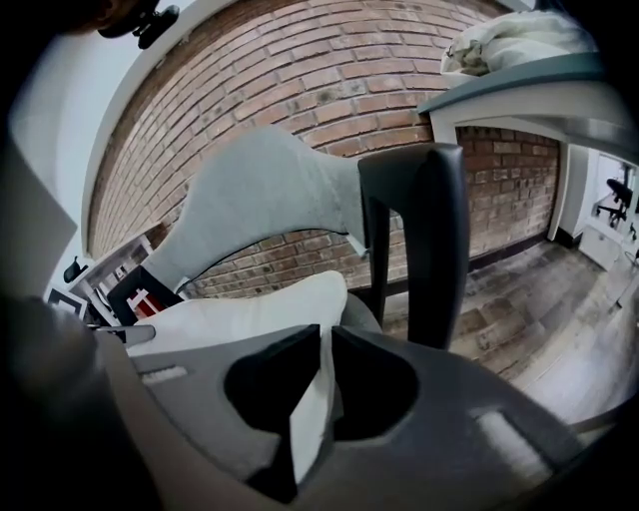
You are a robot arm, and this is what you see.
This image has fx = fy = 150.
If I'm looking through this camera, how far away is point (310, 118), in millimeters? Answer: It's about 368 mm away.
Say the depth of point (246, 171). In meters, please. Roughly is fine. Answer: 0.29 m or so.
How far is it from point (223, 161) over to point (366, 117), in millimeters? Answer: I'd say 421 mm.
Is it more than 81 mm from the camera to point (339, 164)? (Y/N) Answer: Y
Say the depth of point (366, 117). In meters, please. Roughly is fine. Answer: Around 0.35 m.
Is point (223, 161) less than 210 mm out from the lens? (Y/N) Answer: N
